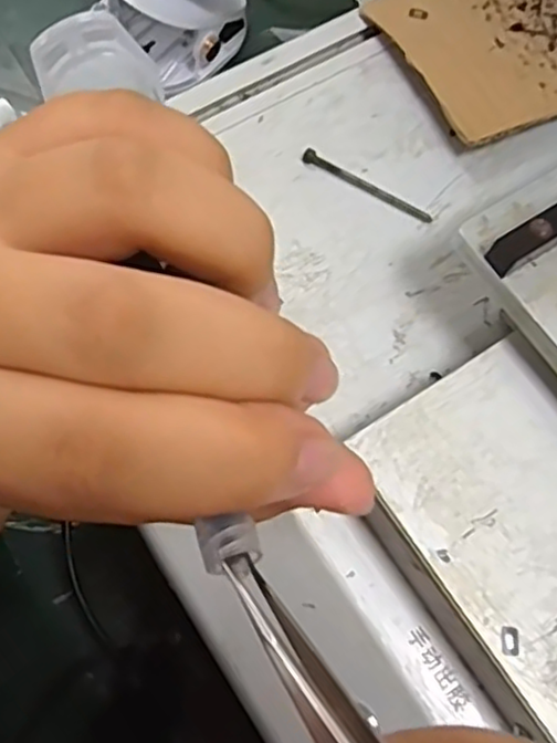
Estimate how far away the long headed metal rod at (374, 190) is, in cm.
30.9
